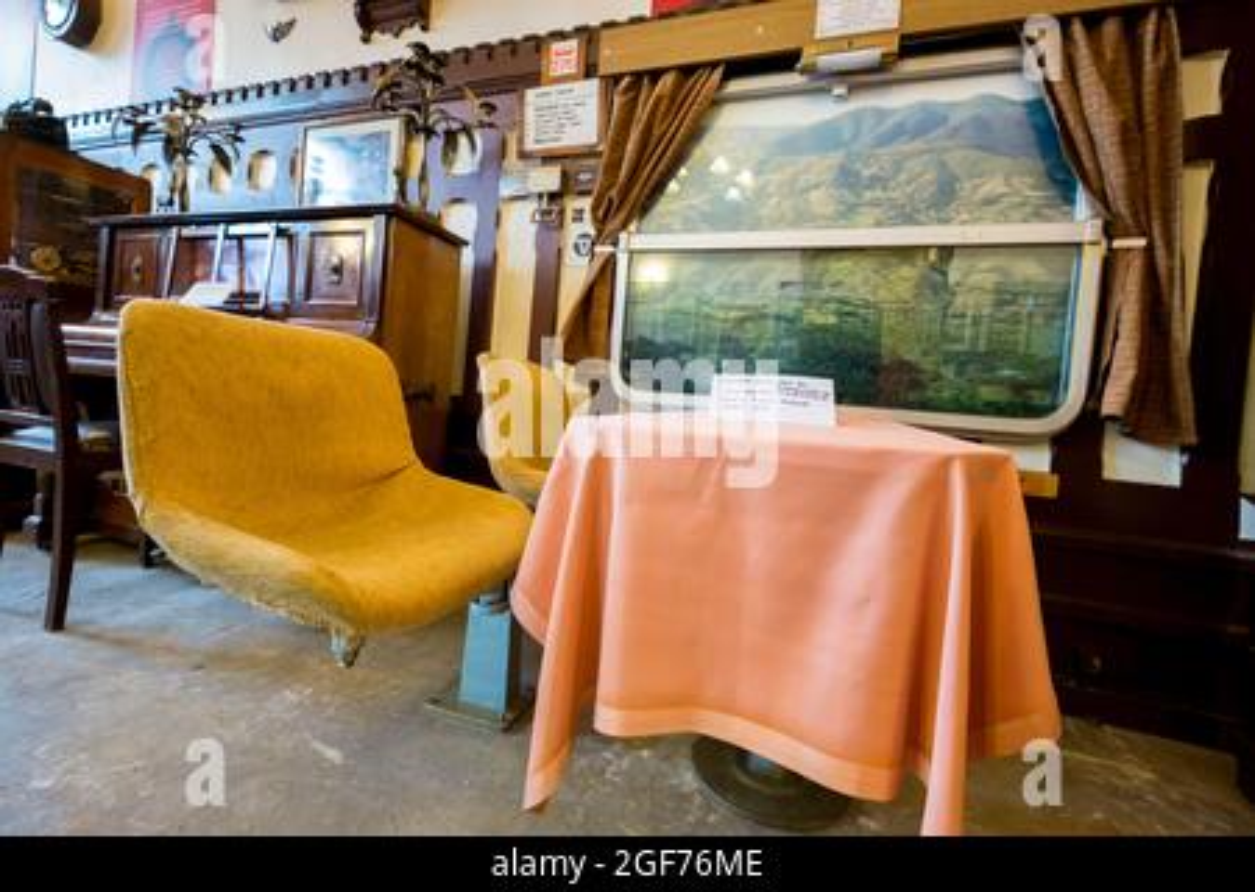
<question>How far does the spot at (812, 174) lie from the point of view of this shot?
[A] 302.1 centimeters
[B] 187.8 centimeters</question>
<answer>[B] 187.8 centimeters</answer>
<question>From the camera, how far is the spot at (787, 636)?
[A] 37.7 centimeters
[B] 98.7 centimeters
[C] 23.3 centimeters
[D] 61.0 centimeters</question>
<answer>[B] 98.7 centimeters</answer>
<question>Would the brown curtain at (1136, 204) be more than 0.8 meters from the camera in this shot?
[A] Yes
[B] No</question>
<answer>[A] Yes</answer>
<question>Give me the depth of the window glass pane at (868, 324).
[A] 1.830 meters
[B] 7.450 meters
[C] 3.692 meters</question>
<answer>[A] 1.830 meters</answer>
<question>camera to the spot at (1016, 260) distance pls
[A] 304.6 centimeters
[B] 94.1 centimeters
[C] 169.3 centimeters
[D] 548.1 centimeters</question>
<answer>[C] 169.3 centimeters</answer>
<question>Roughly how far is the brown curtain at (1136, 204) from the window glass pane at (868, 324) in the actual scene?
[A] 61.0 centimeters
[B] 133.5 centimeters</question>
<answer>[A] 61.0 centimeters</answer>
